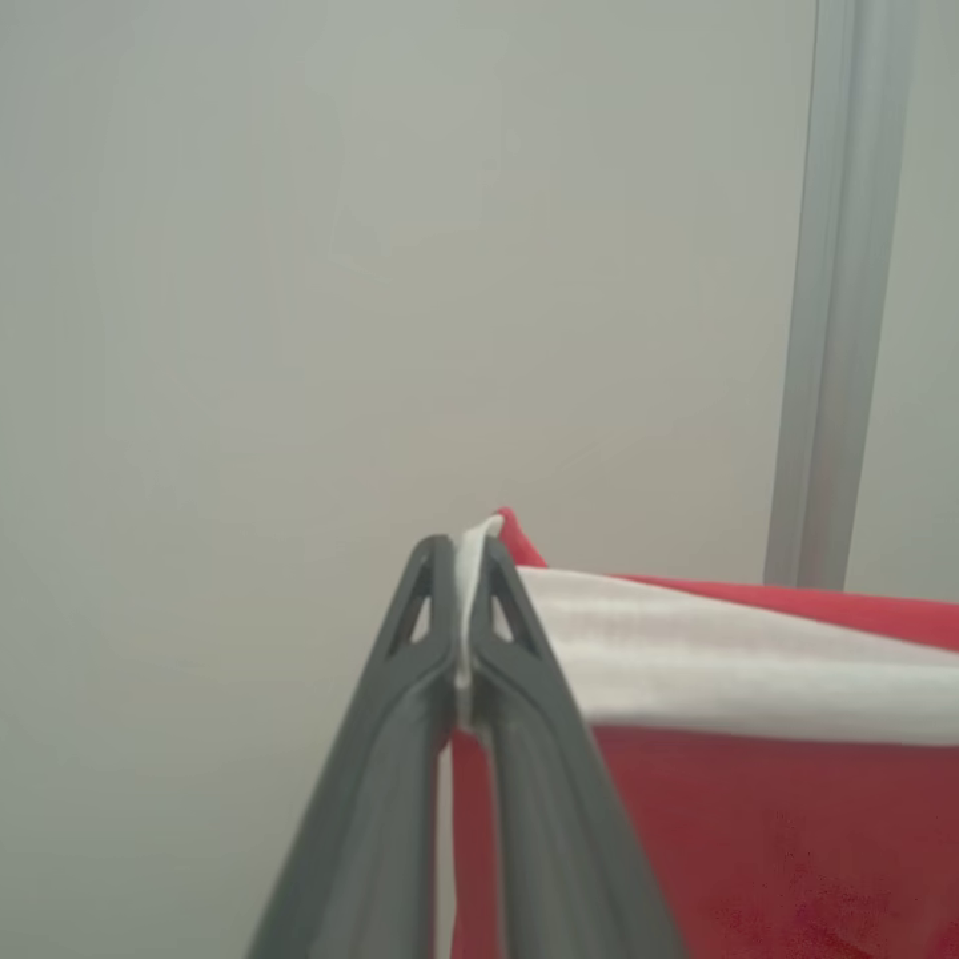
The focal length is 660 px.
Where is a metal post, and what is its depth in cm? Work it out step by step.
Location: (843, 265)
Edge pixels: (794, 287), (884, 296)
Apparent size = sqrt((884 - 794)^2 + (296 - 287)^2) = 90 px
Actual size ≈ 4.8 cm
Depth = focal length * actual size / apparent size = 660 * 4.8 / 90 = 35.2 cm
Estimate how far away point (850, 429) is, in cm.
34.8
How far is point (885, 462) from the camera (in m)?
0.362
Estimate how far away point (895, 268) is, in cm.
36.3
